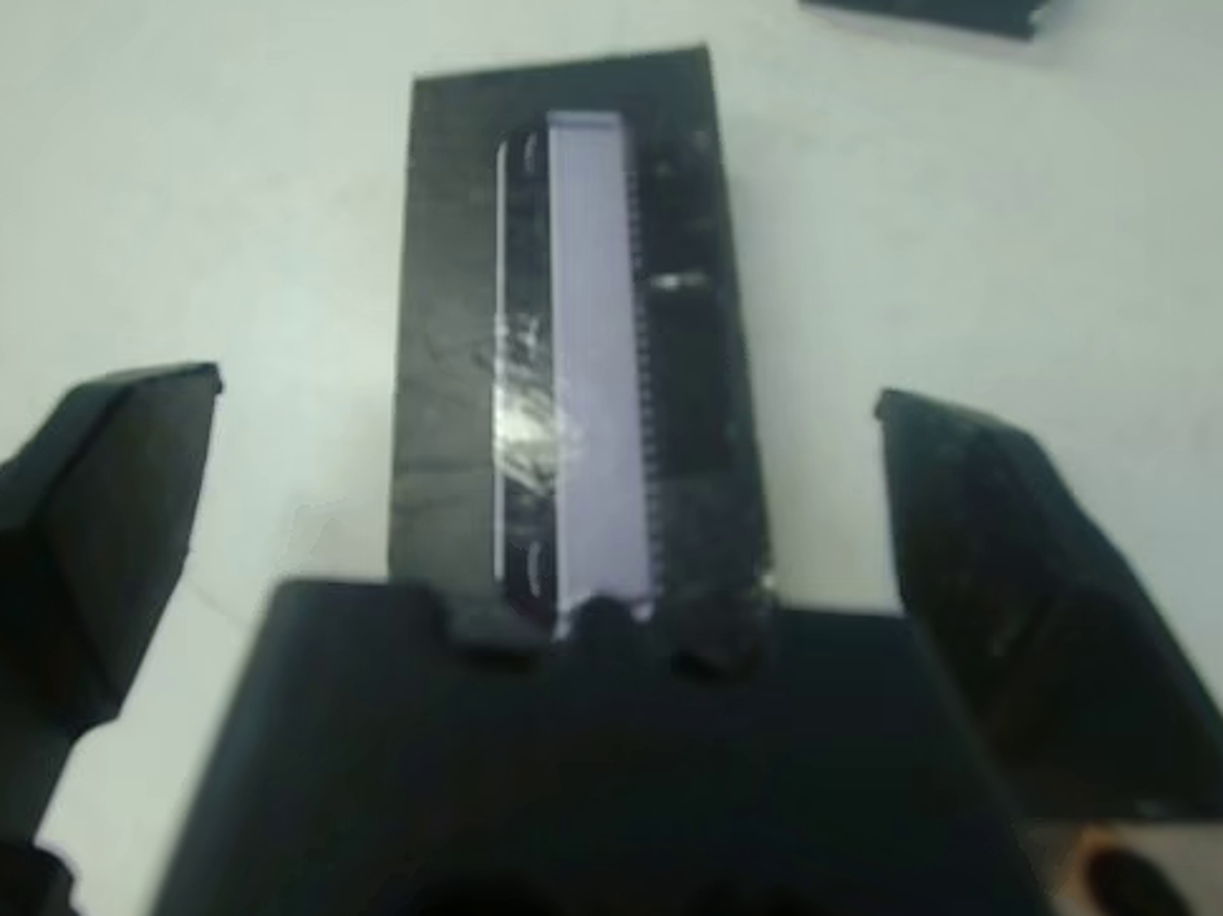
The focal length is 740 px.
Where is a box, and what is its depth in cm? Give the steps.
Location: (576, 447)
Endpoints: (399, 358), (745, 358)
Apparent size = 745 − 399 = 346 px
Real size ≈ 5.4 cm
Depth = focal length × real size / apparent size = 740 × 5.4 / 346 = 11.5 cm
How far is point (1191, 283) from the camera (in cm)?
13.4
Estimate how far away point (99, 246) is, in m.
0.17
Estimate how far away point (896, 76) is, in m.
0.16
